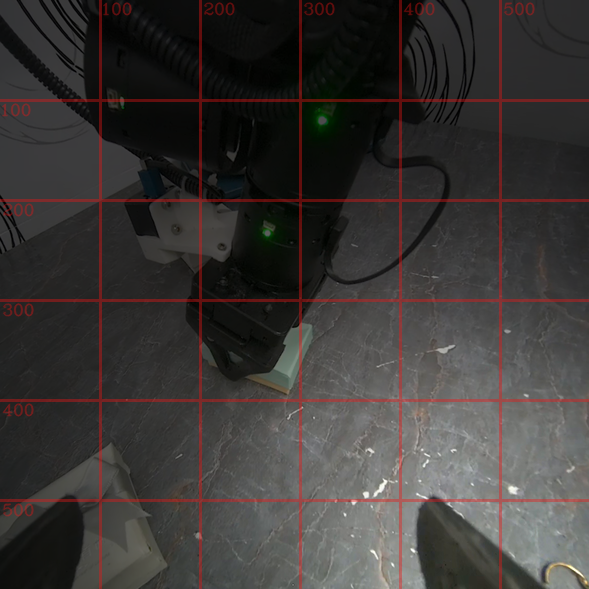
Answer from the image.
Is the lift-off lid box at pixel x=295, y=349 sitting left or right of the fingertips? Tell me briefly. The answer is right.
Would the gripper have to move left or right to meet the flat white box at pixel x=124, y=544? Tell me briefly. Pretty sure it's left.
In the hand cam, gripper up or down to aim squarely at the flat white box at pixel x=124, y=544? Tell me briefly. Down, in the image.
